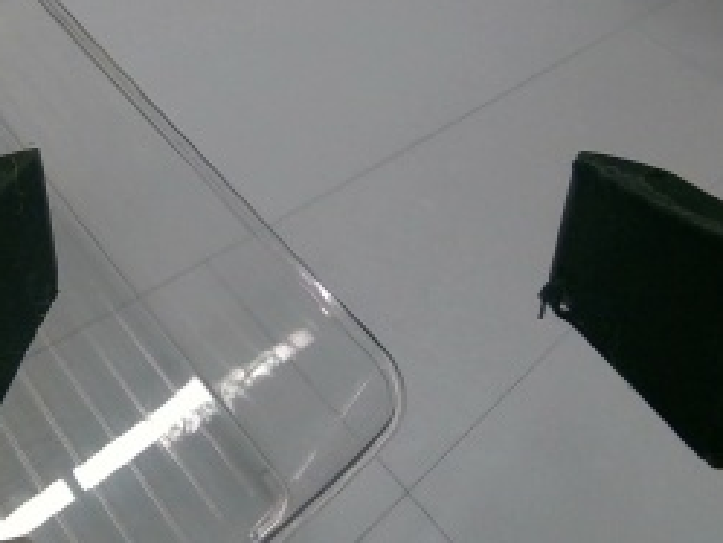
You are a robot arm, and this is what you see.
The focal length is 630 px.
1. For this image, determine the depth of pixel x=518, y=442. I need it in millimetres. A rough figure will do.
Pixel x=518, y=442 sits 197 mm from the camera.
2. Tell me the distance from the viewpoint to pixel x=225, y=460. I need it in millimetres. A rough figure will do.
The camera sees pixel x=225, y=460 at a depth of 161 mm.
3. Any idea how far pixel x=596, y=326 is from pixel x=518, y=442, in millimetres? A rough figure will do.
The segment joining pixel x=596, y=326 and pixel x=518, y=442 has a length of 110 mm.
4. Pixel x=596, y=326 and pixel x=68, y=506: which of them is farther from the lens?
Measured from the camera, the farther of pixel x=596, y=326 and pixel x=68, y=506 is pixel x=68, y=506.
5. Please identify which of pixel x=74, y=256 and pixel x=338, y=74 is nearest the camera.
Between pixel x=74, y=256 and pixel x=338, y=74, the one that comes first in depth is pixel x=74, y=256.
